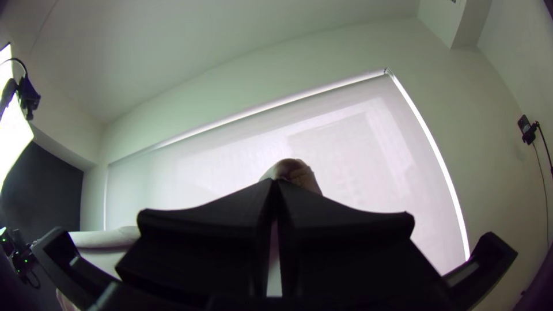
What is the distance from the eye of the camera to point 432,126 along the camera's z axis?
0.624 metres

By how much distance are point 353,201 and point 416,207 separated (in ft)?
0.830

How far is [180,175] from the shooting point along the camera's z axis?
80.2cm

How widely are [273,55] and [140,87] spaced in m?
0.854

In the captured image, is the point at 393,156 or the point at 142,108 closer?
the point at 393,156

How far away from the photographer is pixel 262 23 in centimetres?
89.1

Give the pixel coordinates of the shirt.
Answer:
(294, 171)

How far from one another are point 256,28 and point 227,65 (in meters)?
0.261

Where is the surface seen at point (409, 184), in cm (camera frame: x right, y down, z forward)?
(48.9, 19.2, 58.2)

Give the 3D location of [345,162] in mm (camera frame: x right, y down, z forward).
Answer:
(253, 113, 676)

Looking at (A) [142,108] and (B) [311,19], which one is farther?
(A) [142,108]

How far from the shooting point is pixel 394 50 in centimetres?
81.9

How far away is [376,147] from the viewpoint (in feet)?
2.204

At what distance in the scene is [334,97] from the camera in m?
0.797

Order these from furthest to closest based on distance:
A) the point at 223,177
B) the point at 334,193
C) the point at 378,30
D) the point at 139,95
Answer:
the point at 139,95, the point at 378,30, the point at 223,177, the point at 334,193

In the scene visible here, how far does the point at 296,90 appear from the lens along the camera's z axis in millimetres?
845

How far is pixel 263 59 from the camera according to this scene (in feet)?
3.207

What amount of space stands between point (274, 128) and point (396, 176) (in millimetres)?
509
